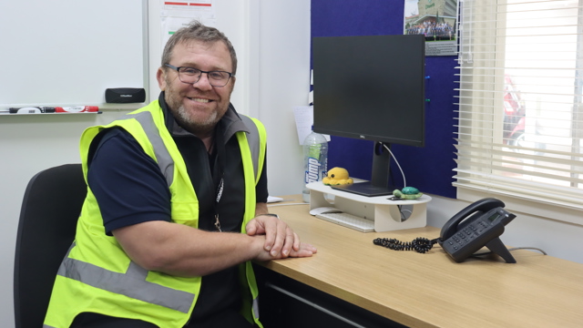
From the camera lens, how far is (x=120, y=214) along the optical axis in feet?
5.02

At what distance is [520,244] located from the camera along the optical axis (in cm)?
194

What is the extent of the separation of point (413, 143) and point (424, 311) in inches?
32.1

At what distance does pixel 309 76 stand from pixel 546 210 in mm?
1355

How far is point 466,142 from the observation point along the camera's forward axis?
6.91 feet

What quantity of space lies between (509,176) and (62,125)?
171 cm

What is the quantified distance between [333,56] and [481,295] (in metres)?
1.17

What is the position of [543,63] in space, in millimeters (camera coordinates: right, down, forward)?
(799, -319, 1881)

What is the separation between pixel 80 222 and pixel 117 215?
23cm

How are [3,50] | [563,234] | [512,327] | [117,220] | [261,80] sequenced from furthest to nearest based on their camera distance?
[261,80] → [3,50] → [563,234] → [117,220] → [512,327]

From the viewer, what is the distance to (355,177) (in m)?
2.64

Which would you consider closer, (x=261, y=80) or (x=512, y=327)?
(x=512, y=327)

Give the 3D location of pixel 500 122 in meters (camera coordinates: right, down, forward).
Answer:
(0.71, -0.14, 2.03)

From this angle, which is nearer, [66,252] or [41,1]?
[66,252]

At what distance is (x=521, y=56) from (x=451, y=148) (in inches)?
16.4

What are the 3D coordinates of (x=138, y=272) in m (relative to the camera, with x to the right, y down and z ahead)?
(-0.41, 0.29, 1.60)

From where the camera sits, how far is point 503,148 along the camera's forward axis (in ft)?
6.63

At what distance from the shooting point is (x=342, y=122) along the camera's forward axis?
2.30m

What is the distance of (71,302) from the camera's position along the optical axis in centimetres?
159

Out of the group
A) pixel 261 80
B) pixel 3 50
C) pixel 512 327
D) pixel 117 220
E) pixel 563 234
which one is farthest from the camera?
pixel 261 80

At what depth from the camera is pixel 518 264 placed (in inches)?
66.7

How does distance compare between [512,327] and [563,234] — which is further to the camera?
[563,234]

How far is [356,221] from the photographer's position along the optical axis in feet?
6.92
